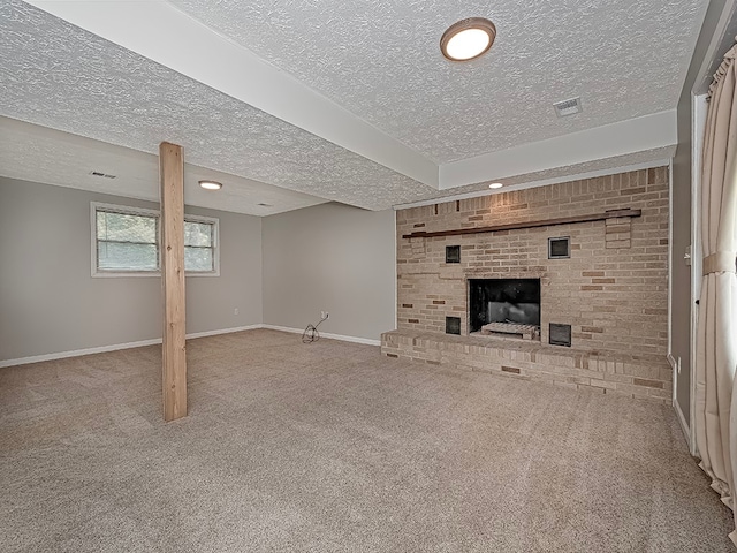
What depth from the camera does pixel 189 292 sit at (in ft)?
19.8

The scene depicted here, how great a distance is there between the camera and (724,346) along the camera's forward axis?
5.01 ft

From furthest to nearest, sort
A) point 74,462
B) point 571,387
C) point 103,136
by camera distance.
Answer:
point 571,387
point 103,136
point 74,462

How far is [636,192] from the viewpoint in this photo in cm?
334

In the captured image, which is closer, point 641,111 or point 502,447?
point 502,447

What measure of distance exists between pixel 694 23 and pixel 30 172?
627cm

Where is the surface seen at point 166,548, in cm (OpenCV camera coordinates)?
(-84, 113, 136)

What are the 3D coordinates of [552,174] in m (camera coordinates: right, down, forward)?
(1.93, -1.07, 3.46)

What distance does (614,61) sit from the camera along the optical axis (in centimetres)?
205

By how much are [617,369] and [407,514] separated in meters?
2.66

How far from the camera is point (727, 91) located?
4.93 feet

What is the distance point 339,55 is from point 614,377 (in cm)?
355

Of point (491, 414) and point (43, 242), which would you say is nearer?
point (491, 414)

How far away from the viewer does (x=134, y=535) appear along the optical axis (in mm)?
1442

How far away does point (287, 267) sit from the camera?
6.72m

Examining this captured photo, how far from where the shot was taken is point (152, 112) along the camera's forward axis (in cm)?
213

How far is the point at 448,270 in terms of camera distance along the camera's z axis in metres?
4.58

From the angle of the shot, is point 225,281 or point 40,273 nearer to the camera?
point 40,273

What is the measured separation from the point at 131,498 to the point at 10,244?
14.8ft

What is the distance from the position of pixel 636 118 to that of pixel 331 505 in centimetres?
368

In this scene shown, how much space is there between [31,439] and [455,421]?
3.03m

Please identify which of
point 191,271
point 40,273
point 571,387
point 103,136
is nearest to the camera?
point 103,136

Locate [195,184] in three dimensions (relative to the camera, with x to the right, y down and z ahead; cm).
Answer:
(-244, -129, 463)
